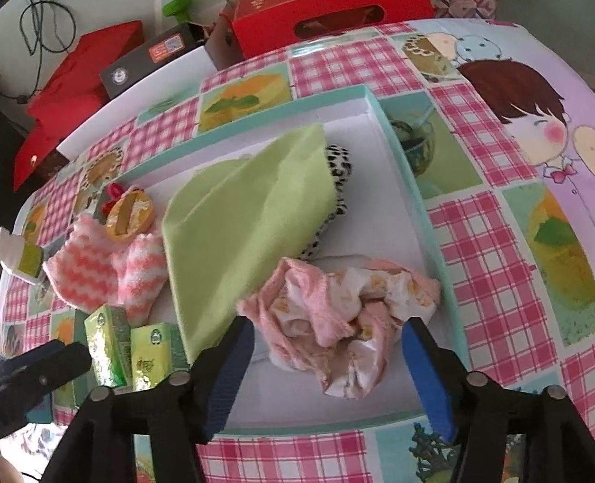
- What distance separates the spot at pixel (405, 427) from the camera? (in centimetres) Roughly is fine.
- Somewhere near 13 centimetres.
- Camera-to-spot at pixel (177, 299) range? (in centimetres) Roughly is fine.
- Close to 15 centimetres.
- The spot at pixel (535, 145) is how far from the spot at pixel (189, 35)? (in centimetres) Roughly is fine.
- Looks like 48 centimetres.
